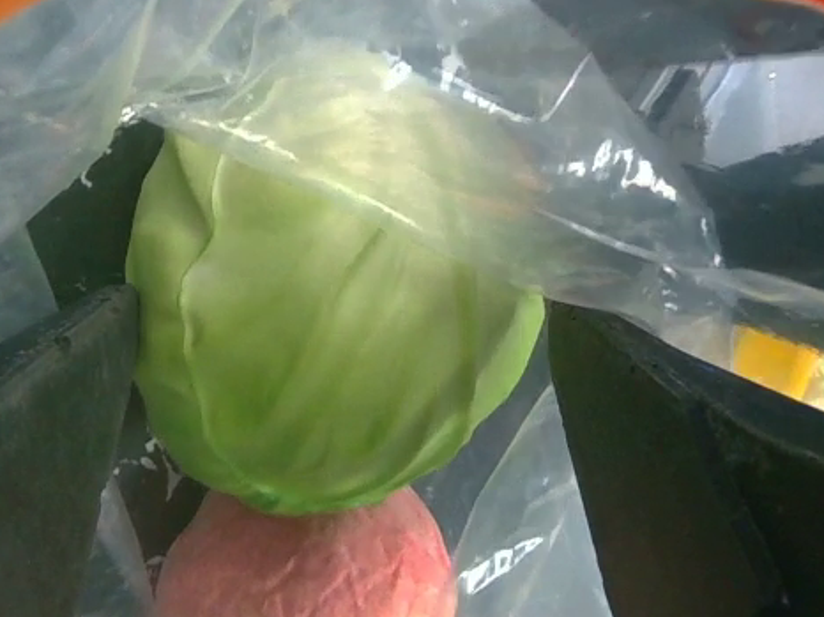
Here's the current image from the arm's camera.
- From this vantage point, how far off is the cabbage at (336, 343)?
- ~5.2 inches.
